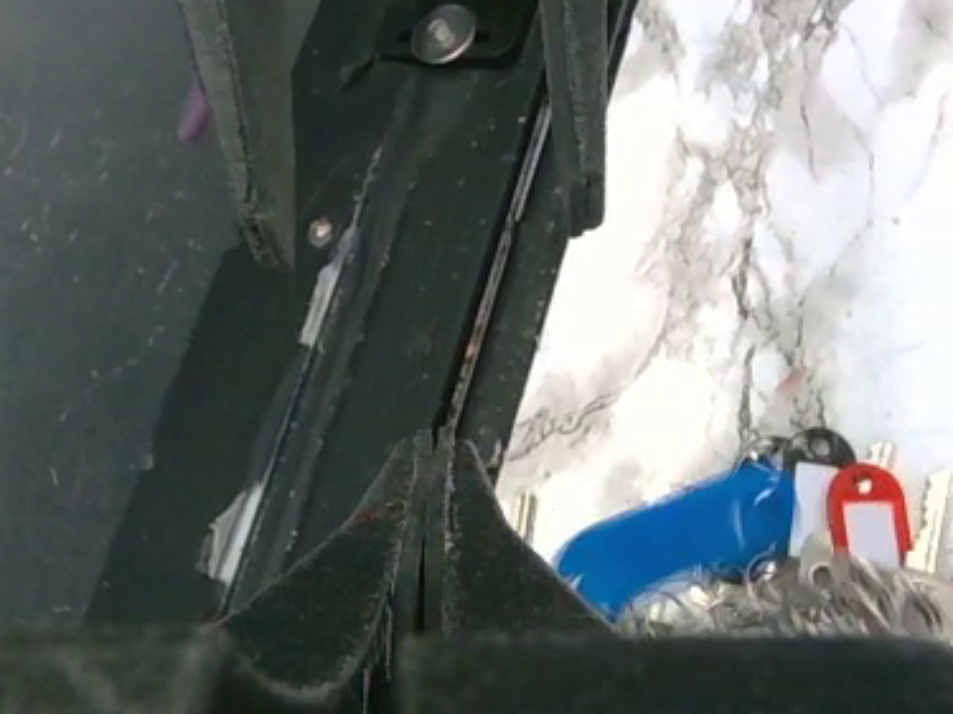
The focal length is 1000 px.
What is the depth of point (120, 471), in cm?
41.3
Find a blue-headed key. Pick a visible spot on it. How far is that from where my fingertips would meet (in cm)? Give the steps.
Where the fingertips would meet: pixel (438, 465), depth ≈ 14.9 cm
Blue-headed key: pixel (730, 519), depth ≈ 29.8 cm
Ahead = object depth - fingertip depth = 29.8 - 14.9 = 14.9 cm
Right of the fingertips ≈ 8.1 cm
Down from the fingertips ≈ 3.6 cm
Distance = √(ahead² + right² + down²) = √(14.9² + 8.1² + 3.6²) = 17.3 cm
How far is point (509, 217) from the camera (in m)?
0.392
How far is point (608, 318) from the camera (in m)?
0.357
